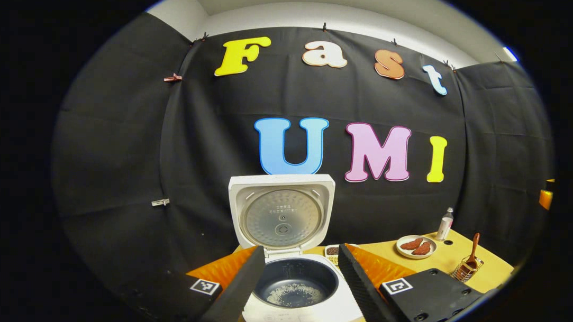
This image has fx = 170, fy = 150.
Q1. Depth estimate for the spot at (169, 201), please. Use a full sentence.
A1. In this image, the depth of the spot at (169, 201) is roughly 707 mm.

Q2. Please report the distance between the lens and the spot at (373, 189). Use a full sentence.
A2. Looking through the camera, the spot at (373, 189) is about 714 mm away.

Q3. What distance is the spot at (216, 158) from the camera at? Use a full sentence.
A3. The spot at (216, 158) sits 757 mm from the camera.

